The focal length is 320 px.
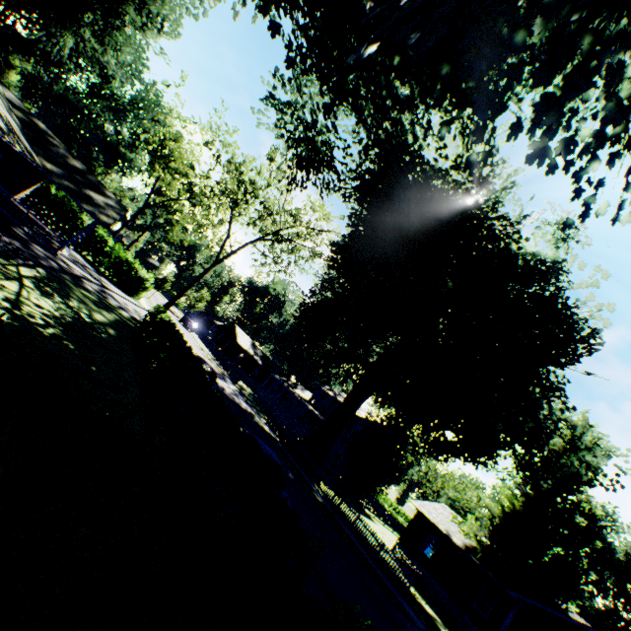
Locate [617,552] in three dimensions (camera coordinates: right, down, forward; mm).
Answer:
(66089, 51858, 69000)

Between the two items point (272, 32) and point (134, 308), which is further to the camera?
point (134, 308)

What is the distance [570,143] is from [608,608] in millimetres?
104620

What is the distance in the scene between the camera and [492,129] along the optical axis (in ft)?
13.6

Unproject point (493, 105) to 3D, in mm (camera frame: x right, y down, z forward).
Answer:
(1710, -2013, 3031)

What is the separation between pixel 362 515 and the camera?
3403 centimetres

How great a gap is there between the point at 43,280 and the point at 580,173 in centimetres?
1957

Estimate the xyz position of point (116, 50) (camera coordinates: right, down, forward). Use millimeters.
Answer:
(-13952, -18590, 22156)

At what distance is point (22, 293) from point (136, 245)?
75.1 metres

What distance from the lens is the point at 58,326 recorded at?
11641 millimetres

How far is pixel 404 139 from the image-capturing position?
1612cm

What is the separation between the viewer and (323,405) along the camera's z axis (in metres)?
47.3

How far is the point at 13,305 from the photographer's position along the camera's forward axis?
10.2m

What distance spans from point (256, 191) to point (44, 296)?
2559 centimetres

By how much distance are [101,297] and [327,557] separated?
2088 cm

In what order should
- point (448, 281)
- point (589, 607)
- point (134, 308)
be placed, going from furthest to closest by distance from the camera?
1. point (589, 607)
2. point (134, 308)
3. point (448, 281)

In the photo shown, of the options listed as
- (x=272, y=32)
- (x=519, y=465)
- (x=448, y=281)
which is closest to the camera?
(x=272, y=32)

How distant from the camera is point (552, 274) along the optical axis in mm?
22953

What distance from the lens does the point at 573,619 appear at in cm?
1731

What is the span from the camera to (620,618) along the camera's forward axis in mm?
63438

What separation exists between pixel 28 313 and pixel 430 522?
33239 mm

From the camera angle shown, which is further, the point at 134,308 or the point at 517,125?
the point at 134,308
